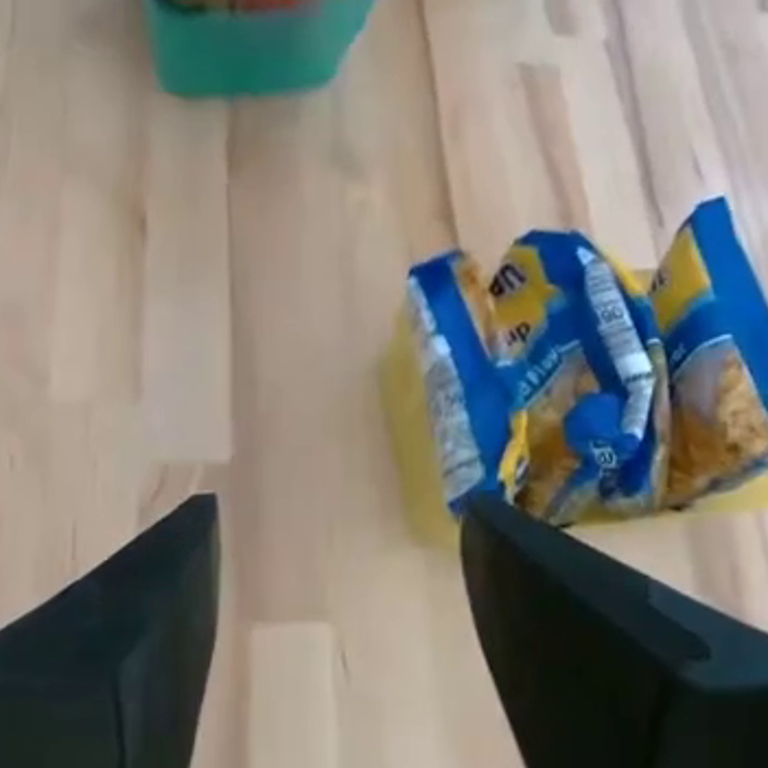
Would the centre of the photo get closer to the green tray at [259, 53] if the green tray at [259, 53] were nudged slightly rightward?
Yes.
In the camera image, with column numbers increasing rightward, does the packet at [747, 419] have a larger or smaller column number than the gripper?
Larger.
